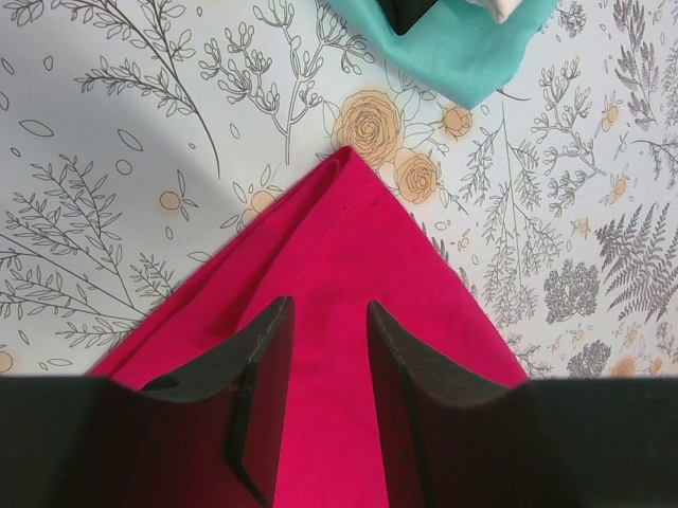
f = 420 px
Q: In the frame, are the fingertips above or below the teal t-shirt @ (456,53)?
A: Below
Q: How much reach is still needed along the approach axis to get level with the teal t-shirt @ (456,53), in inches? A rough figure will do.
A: 4 inches
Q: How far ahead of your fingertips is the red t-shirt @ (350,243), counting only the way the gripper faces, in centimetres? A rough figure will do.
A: 6 centimetres
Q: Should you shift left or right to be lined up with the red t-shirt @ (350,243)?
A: Right
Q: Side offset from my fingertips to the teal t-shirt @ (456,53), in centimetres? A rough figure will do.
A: Right by 6 centimetres
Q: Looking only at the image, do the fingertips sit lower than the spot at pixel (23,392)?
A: No
